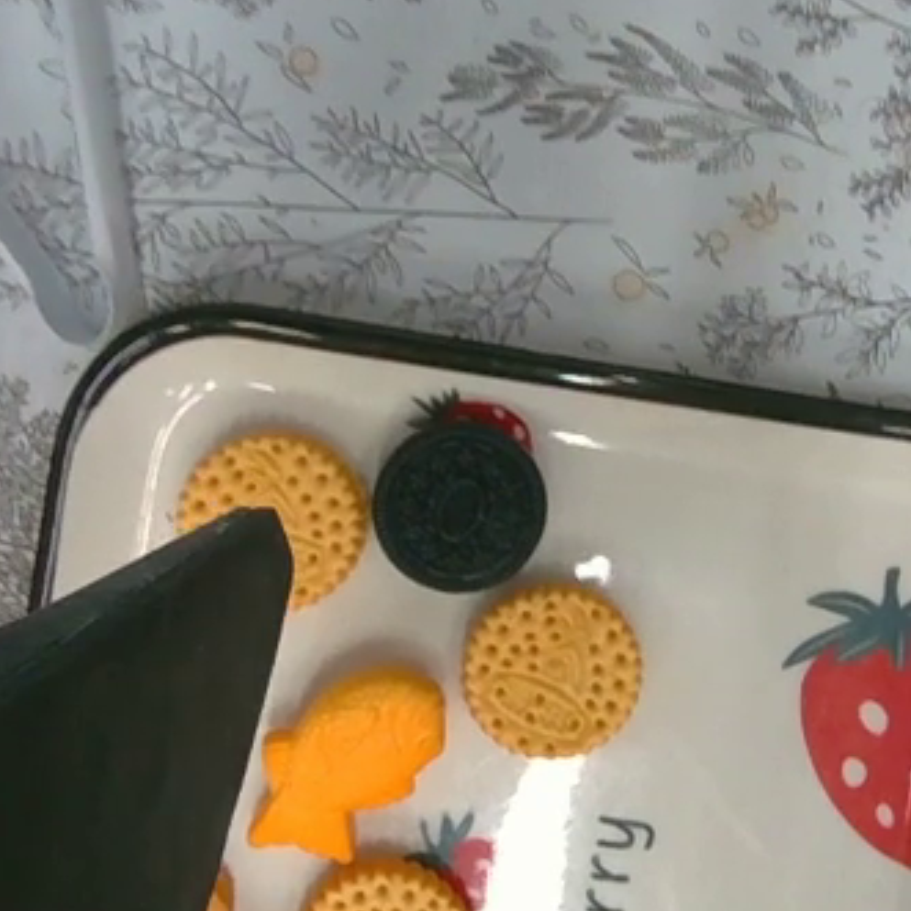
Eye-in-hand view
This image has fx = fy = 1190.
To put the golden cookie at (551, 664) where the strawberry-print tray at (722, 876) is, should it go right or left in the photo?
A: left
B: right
B: right

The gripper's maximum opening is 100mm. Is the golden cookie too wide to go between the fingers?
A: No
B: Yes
A: No

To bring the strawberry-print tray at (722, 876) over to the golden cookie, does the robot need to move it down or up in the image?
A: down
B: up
B: up

